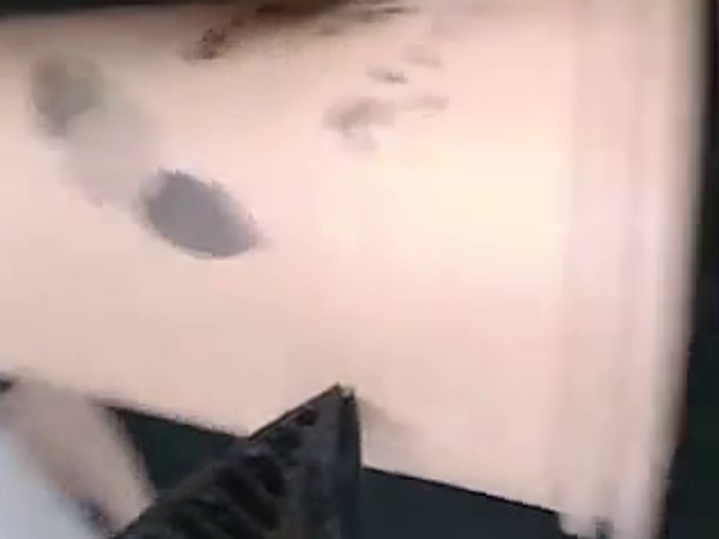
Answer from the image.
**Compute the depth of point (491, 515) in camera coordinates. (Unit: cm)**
Estimated at 19.8 cm.

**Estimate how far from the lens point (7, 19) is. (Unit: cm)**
Close to 16.3 cm.

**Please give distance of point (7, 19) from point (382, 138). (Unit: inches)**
Best guess: 2.7 in.

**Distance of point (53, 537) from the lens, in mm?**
It's roughly 207 mm from the lens.

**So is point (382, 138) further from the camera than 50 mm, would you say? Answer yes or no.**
Yes.

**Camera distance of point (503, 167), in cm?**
I'd say 12.2 cm.

